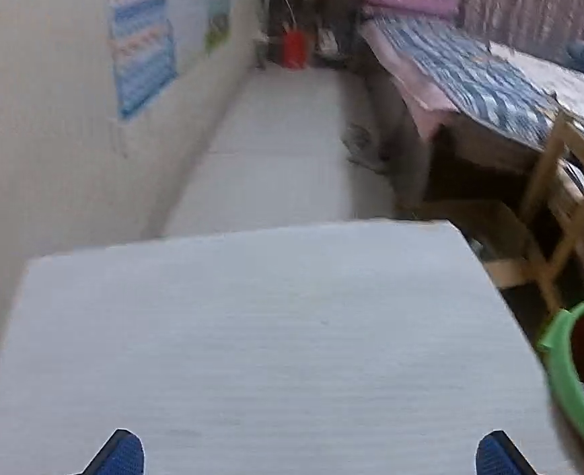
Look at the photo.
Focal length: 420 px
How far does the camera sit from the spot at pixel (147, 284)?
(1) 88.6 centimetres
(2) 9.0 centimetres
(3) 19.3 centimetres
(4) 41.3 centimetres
4
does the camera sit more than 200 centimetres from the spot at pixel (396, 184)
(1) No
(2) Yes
1
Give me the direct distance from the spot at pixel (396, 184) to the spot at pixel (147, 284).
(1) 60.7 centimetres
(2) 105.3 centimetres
2
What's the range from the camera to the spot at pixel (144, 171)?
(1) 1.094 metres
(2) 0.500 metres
1
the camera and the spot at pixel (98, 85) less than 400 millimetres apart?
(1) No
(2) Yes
1
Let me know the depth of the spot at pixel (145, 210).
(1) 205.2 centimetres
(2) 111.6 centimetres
2
